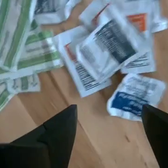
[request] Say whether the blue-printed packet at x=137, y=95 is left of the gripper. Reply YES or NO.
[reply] NO
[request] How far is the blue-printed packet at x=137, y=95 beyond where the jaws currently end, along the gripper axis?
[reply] ~4.1 cm
